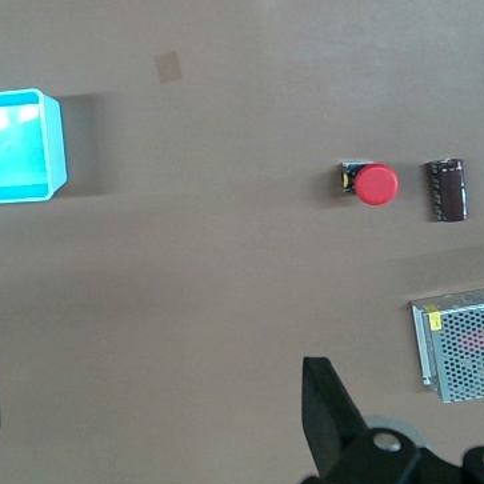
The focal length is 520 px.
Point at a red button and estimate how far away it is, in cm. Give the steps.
Pixel: (375, 184)
Edge pixels: (355, 184), (398, 184)
Size in pixels = 398 - 355 = 43 px
Real size ≈ 3.9 cm
Distance = focal length · real size / size in pixels = 520 · 3.9 / 43 = 47.2 cm
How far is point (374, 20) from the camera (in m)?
0.528
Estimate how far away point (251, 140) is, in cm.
55.2
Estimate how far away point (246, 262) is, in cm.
56.7
